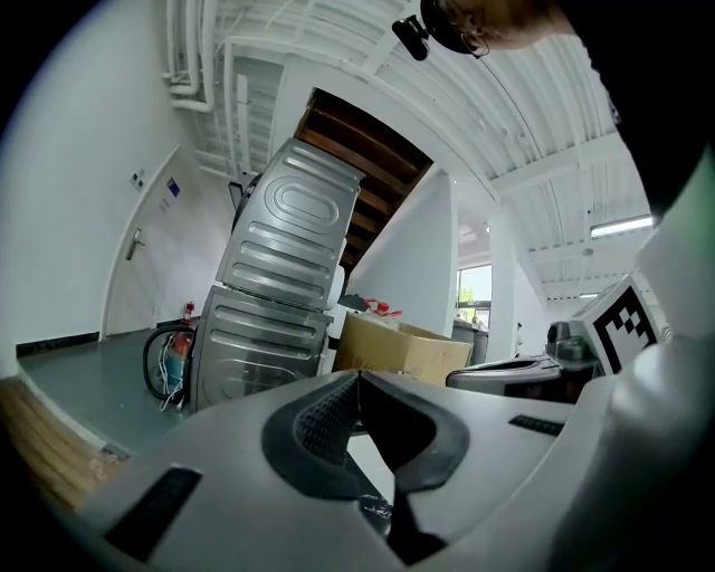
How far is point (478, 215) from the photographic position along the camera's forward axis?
5.811 ft

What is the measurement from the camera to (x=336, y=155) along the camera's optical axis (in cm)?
131.8

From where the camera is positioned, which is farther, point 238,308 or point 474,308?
point 474,308

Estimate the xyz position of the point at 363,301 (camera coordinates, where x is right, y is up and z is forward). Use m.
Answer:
(0.054, -0.134, 1.590)

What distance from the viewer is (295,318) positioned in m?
0.664

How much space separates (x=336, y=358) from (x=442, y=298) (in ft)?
2.732

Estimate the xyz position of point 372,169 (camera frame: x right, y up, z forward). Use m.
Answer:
(0.146, 1.176, 1.478)

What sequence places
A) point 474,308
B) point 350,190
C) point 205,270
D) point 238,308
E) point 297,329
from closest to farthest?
point 238,308, point 297,329, point 350,190, point 205,270, point 474,308

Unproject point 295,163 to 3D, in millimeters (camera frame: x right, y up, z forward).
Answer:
(-310, 615, 701)

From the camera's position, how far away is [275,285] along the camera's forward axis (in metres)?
0.636

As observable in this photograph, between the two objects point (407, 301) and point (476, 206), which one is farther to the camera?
point (476, 206)

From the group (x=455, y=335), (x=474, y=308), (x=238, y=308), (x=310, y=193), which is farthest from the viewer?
(x=474, y=308)

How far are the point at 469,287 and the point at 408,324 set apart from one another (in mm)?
3613

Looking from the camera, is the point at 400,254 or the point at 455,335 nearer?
the point at 455,335

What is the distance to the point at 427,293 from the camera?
127.2cm

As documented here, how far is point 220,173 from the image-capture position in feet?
5.589

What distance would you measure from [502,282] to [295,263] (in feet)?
6.310

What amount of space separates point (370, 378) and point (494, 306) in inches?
77.21

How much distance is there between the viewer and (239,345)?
54.8cm

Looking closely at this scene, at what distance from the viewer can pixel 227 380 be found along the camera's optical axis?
507 millimetres

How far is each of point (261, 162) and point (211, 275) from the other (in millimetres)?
2222

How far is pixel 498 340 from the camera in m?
1.323

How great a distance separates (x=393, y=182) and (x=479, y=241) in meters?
2.373
